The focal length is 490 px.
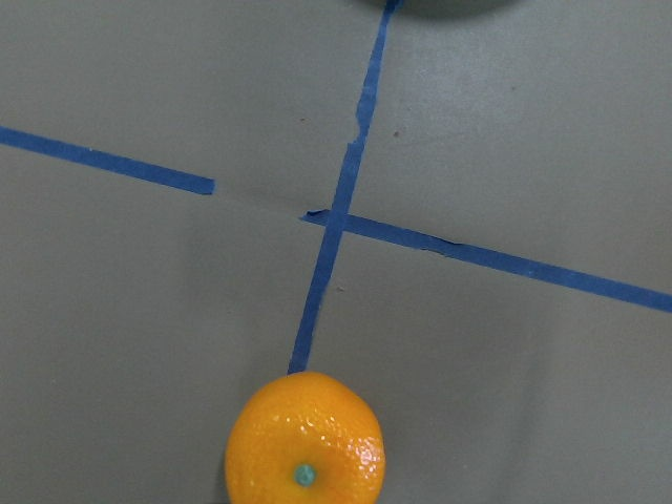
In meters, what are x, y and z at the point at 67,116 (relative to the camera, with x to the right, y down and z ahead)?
(-0.147, -0.073, 0.264)

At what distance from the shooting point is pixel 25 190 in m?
0.260

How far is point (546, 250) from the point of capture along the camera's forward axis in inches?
10.07

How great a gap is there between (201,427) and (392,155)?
0.172 m

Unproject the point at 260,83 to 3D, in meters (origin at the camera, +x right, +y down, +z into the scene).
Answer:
(-0.042, -0.091, 0.266)

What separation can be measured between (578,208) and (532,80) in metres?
0.075

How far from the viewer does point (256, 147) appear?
261 mm

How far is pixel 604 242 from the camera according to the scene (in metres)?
0.256

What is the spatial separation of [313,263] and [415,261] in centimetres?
5.3

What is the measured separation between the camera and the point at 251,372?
0.247m

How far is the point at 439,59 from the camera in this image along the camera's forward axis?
269 millimetres

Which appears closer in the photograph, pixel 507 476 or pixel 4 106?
pixel 507 476

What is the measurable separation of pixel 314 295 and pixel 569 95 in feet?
0.581

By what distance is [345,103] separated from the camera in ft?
0.866

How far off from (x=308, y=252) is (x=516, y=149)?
0.409 ft

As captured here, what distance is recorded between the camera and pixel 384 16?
0.273 metres

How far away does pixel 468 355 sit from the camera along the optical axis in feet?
0.821

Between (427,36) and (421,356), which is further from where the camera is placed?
(427,36)

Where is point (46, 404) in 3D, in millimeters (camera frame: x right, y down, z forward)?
(-147, 78, 246)

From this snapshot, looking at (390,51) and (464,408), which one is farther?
(390,51)

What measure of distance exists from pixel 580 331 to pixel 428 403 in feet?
0.285
